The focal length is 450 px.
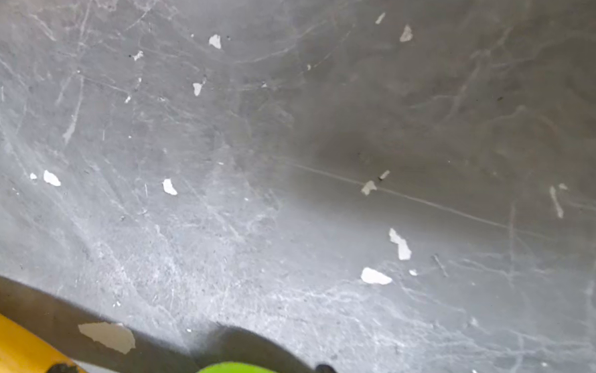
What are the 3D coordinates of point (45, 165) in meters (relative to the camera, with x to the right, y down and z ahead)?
(-0.107, -0.007, 0.174)

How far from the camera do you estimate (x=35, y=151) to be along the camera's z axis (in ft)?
0.568

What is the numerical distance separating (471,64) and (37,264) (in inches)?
7.21

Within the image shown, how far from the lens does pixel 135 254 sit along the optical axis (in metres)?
0.179

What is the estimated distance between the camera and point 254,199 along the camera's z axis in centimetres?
17.3

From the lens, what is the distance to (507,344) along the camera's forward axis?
178 mm

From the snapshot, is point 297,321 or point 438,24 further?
point 297,321

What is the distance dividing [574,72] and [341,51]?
66 mm

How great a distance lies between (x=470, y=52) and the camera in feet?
0.526

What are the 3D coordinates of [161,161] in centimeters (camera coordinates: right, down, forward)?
(-5.4, -0.9, 17.1)

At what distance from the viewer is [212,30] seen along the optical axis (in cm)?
16.1

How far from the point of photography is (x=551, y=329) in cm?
17.6

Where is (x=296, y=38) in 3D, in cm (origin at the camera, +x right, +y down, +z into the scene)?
(-0.1, -4.9, 16.1)

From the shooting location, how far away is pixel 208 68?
0.164 meters

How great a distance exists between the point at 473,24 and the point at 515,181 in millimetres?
48

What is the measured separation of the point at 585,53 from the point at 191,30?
0.402 feet

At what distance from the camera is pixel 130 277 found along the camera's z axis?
0.595 feet

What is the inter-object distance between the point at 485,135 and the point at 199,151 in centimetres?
9.4

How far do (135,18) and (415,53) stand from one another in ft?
0.329
